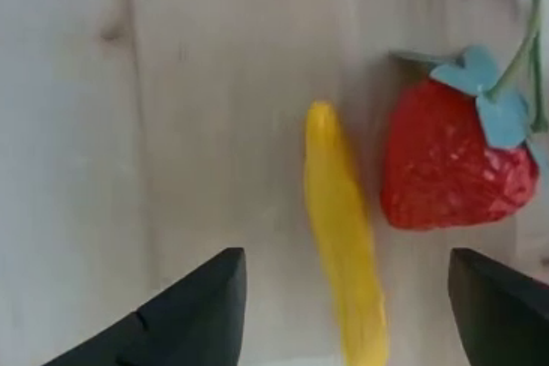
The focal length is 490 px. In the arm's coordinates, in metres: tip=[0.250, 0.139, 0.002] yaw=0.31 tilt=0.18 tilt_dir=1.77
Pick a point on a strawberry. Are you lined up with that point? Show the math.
Strawberry: at (455, 156)
Spot straight below the gripper: (359, 264)
Error right in the image ≈ 0.015 m
Error up in the image ≈ 0.027 m
Image right, in the arm's axes = (cos(yaw), sin(yaw)) = (cos(0.31), sin(0.31)) = (0.952, 0.305)
Image up, in the arm's axes = (-sin(yaw), cos(yaw)) = (-0.305, 0.952)
Move = error right × image right + error up × image up = 0.015 × (0.952, 0.305) + 0.027 × (-0.305, 0.952) = (0.006, 0.030) m
Target = tip + move = (0.250, 0.139) + (0.006, 0.030) = (0.256, 0.169) m
Length of the move = √(0.006² + 0.030²) = 0.031 m
Lined up (within 0.02 m)? 0.031 ≥ 0.02, so no
